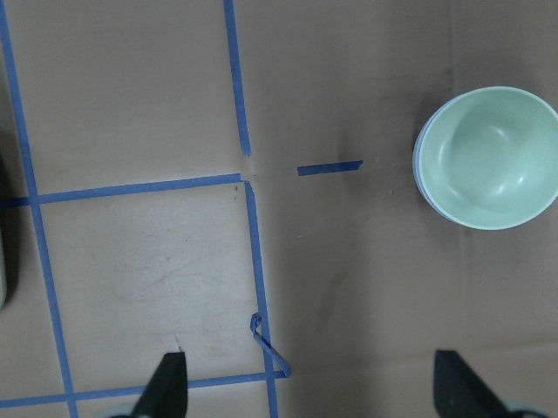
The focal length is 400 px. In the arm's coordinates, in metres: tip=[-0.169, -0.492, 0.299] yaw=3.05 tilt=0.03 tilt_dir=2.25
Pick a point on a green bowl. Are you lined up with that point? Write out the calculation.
Green bowl: at (493, 157)
Going straight down, the gripper lands at: (286, 227)
Error right in the image: about 0.228 m
Error up in the image: about 0.077 m
Image right, in the arm's axes = (cos(yaw), sin(yaw)) = (cos(3.05), sin(3.05)) = (-0.996, 0.091)
Image up, in the arm's axes = (-sin(yaw), cos(yaw)) = (-0.091, -0.996)
Move = error right * image right + error up * image up = 0.228 * (-0.996, 0.091) + 0.077 * (-0.091, -0.996) = (-0.234, -0.056) m
Goal = tip + move = (-0.169, -0.492) + (-0.234, -0.056) = (-0.403, -0.548) m
Length of the move = sqrt((-0.234)^2 + (-0.056)^2) = 0.241 m
Lined up (within 0.02 m)? 0.241 >= 0.02, so no
